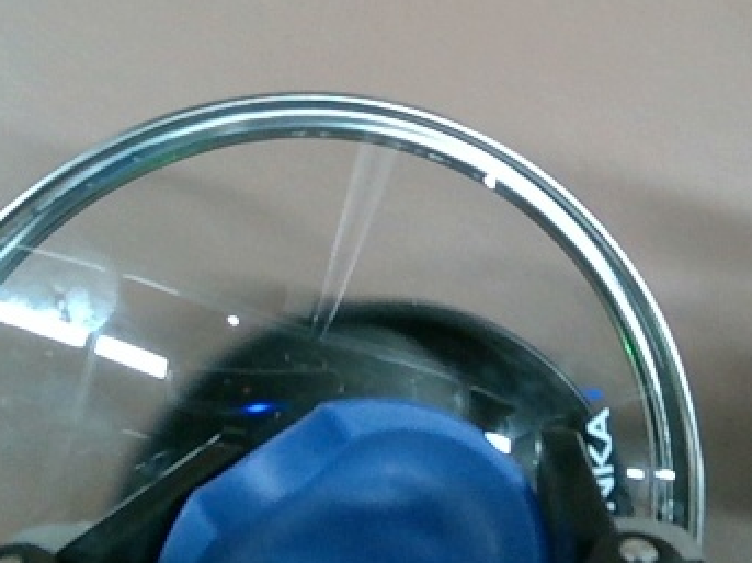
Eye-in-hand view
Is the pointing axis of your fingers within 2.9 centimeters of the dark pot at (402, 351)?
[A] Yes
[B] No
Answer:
A
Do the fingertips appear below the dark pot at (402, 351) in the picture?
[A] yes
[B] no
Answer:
A
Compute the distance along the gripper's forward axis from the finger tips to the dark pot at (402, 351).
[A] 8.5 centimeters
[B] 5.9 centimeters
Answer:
B
